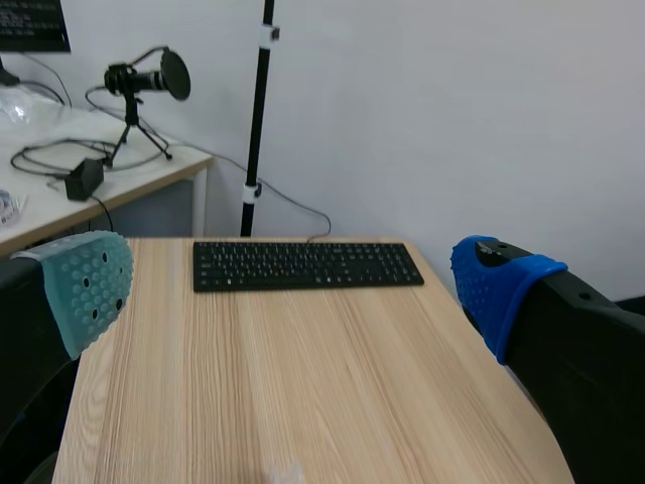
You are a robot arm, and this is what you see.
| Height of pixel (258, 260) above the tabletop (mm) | 17 |
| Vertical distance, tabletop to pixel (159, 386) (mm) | 0 |
